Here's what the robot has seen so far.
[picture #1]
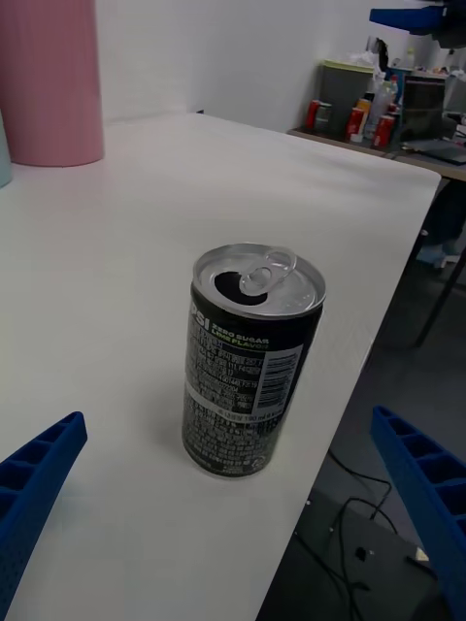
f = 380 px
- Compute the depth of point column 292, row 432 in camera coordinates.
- Point column 292, row 432 sits about 8.5 inches away.
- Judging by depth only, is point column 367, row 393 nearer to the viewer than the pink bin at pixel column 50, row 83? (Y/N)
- N
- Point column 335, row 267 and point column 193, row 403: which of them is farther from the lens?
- Point column 335, row 267, by depth.
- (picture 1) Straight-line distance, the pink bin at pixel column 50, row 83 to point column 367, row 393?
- Looks like 54.7 inches.
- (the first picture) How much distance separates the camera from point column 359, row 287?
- That's 14.0 inches.
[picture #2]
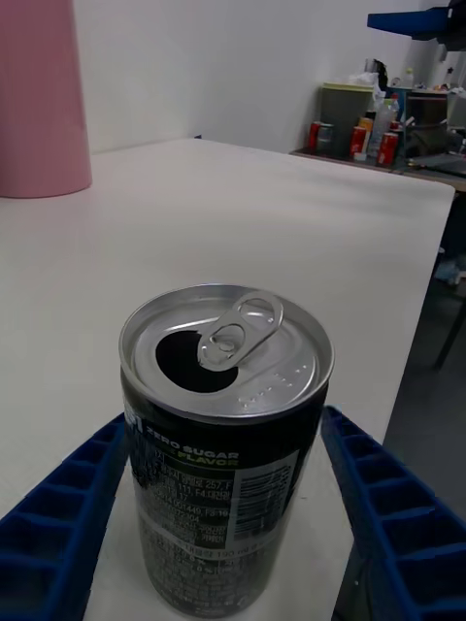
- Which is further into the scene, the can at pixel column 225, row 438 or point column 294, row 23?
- The farther one is point column 294, row 23.
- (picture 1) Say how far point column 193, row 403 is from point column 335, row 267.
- I get 10.2 inches.
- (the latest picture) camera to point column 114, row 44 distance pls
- About 26.0 inches.
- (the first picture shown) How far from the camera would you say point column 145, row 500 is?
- The depth is 6.9 inches.
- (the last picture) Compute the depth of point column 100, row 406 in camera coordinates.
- I'd say 8.1 inches.
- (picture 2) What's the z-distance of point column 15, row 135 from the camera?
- About 17.4 inches from the camera.
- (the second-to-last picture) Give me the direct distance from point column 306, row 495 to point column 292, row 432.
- Straight line: 1.4 inches.
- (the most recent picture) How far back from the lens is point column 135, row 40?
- About 27.3 inches.
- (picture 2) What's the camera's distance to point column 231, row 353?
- The depth is 3.8 inches.
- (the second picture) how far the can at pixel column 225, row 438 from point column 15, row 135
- I'd say 19.7 inches.
